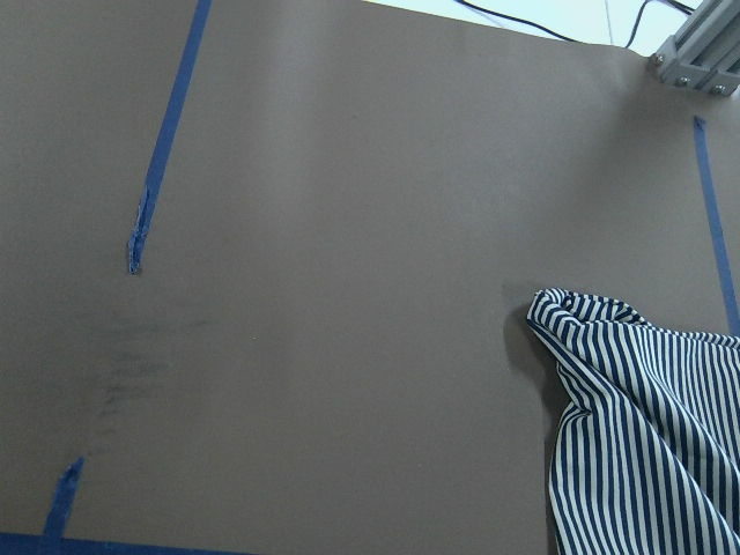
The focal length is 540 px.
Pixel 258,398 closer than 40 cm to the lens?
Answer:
Yes
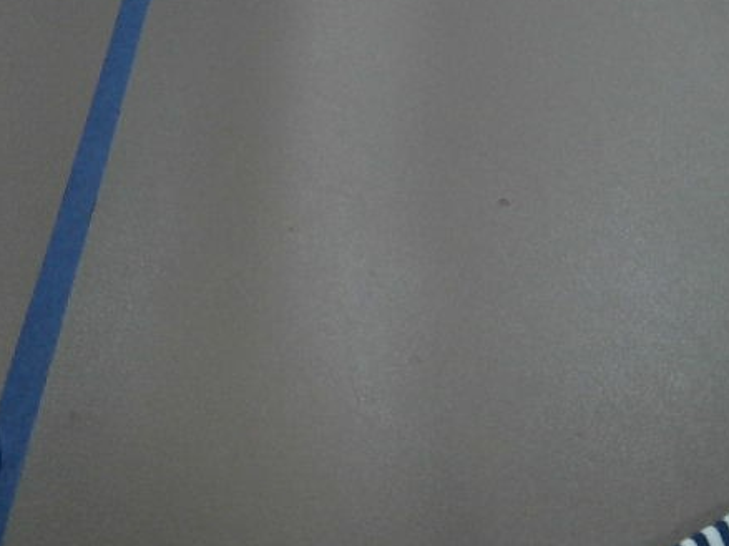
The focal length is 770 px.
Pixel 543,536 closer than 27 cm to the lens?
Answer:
Yes
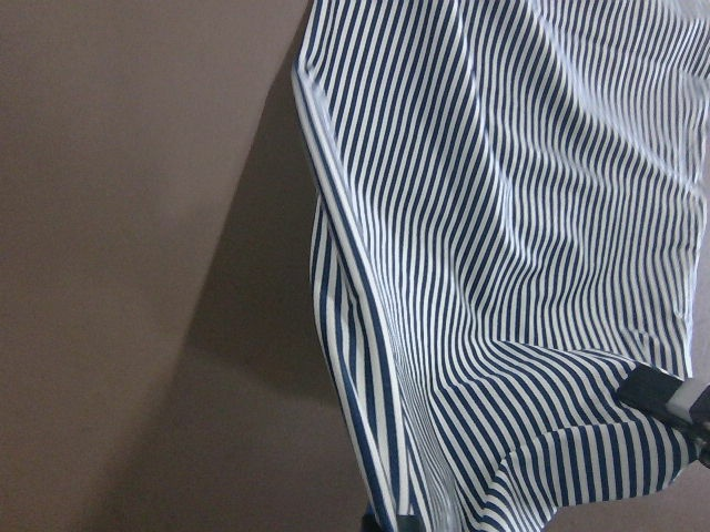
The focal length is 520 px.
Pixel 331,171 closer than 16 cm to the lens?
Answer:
No
